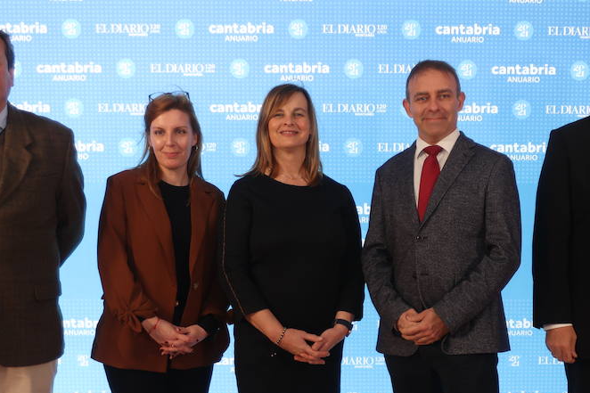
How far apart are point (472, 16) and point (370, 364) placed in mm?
1431

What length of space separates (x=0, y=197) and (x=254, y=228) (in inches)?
30.4

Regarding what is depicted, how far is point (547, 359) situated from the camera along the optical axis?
9.54 ft

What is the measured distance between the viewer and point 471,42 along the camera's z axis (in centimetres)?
293

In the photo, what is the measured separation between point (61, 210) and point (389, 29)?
139 centimetres

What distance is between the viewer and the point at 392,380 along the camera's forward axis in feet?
7.82

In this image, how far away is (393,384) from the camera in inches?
94.2

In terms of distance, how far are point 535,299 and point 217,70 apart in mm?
1501

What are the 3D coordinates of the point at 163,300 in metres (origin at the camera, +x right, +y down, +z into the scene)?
(-0.43, 0.35, 2.47)

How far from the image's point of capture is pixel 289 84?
246cm

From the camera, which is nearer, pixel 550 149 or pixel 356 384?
pixel 550 149

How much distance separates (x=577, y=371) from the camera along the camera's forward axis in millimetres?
2363

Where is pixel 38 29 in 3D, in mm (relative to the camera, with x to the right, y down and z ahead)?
(-972, -627, 3060)

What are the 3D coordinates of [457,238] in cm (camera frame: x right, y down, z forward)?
(51, 13, 228)

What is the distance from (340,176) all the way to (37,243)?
3.80ft

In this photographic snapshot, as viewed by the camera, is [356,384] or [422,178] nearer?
[422,178]

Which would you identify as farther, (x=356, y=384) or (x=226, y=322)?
(x=356, y=384)

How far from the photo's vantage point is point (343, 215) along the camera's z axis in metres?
2.41

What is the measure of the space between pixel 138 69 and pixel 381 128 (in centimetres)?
97

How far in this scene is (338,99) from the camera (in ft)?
9.77

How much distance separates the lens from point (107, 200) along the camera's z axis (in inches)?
101
